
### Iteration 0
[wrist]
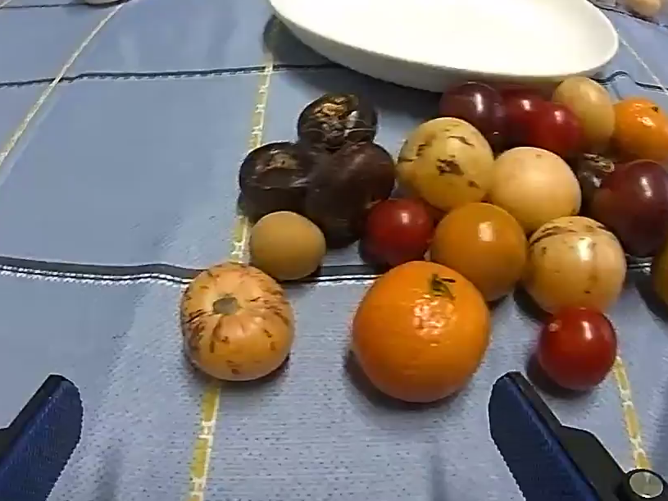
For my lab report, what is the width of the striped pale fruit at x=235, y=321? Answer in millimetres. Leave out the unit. 37

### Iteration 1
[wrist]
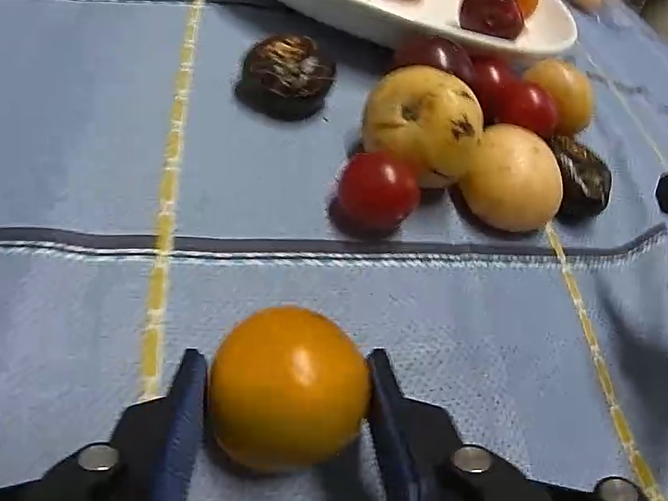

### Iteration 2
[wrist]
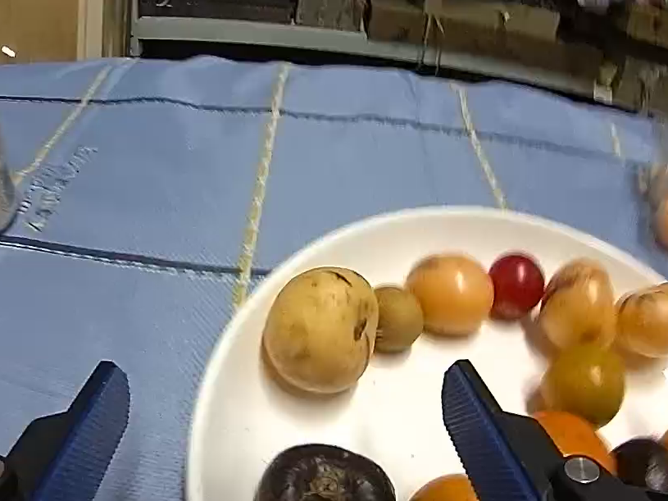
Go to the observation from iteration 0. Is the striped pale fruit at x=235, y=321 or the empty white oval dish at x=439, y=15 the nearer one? striped pale fruit
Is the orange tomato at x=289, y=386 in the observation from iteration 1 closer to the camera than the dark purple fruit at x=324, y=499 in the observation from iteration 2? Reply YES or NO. YES
